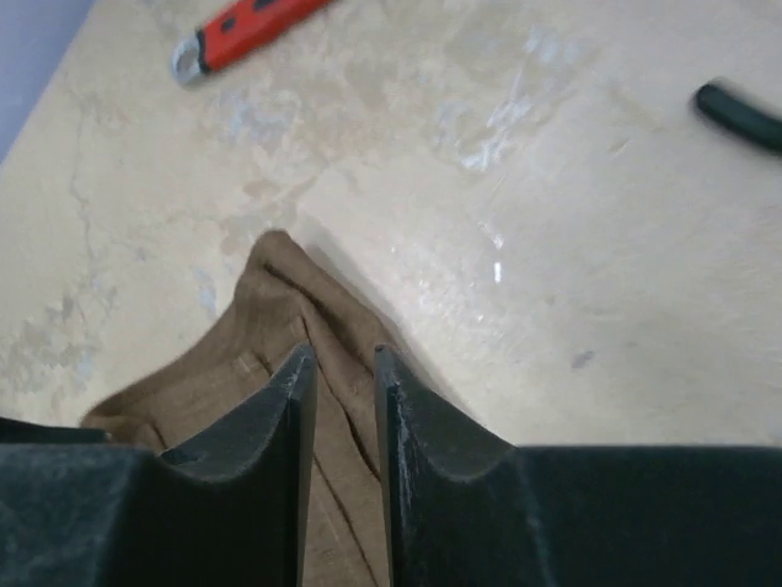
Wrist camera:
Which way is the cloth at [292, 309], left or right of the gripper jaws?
left
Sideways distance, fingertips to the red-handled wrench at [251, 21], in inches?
left 2in
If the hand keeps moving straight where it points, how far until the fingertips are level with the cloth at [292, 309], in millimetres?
89mm
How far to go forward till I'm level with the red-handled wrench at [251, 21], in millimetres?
258mm
